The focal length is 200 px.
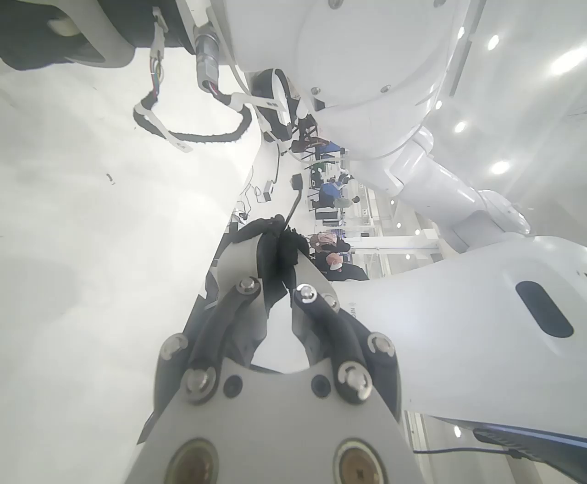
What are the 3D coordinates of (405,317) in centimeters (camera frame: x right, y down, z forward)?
(19.1, 12.0, 31.7)

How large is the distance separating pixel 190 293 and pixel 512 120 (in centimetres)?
516.9

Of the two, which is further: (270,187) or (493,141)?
(493,141)

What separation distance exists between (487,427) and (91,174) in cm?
55.1

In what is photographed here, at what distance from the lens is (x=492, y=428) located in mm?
256

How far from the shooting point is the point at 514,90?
3176mm

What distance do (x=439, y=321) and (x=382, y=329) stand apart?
7.9cm

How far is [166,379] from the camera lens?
2.55 inches

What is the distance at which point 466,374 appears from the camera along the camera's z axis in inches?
10.43

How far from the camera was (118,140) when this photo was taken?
0.236 meters

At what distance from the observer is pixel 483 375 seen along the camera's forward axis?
25.6cm

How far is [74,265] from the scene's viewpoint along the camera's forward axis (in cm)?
19.3

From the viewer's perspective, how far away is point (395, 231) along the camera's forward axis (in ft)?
17.852

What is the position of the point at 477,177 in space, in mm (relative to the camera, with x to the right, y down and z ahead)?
(3723, -1198, 3907)

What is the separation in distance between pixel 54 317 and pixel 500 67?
18.813ft

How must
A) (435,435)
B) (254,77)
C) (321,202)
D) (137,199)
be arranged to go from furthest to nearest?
1. (321,202)
2. (435,435)
3. (254,77)
4. (137,199)

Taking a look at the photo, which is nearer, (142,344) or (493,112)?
(142,344)
